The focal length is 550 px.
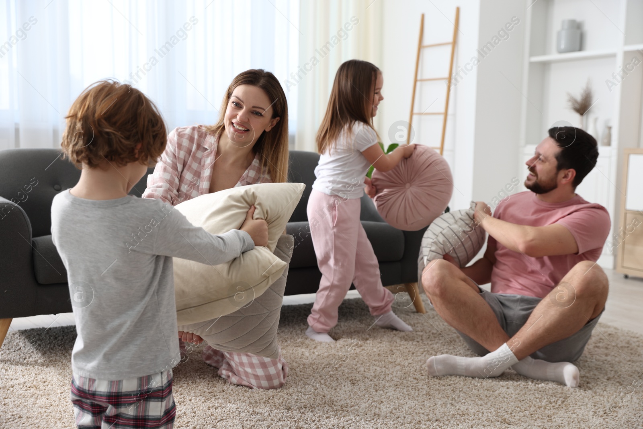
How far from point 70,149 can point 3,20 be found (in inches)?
111

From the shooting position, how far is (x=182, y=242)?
41.1 inches

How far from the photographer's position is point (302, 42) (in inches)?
176

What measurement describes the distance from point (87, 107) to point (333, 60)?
12.7 feet

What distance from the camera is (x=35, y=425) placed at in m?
1.47

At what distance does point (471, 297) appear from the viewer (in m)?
1.88

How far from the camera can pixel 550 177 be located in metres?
1.90

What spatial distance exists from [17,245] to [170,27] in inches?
95.2

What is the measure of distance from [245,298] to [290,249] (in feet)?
0.90

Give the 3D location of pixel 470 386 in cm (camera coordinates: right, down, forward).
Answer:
(48, 56, 178)

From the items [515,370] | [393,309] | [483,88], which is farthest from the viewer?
[483,88]

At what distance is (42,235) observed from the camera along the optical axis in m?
2.38

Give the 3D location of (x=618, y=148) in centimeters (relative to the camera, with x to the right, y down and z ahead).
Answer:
(205, -46, 380)

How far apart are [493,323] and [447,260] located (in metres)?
0.29

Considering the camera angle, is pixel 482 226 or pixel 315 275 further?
pixel 315 275

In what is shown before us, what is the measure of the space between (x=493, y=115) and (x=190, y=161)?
310 cm

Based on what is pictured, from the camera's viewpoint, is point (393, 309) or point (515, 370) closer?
point (515, 370)

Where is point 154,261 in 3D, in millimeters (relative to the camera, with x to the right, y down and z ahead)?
(-320, 90, 1057)

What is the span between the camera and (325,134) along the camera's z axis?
2295mm

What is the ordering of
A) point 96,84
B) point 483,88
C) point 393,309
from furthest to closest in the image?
point 483,88, point 393,309, point 96,84

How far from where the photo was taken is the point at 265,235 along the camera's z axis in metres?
1.40

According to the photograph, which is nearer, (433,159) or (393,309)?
(433,159)

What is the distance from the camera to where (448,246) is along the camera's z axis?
2.01m
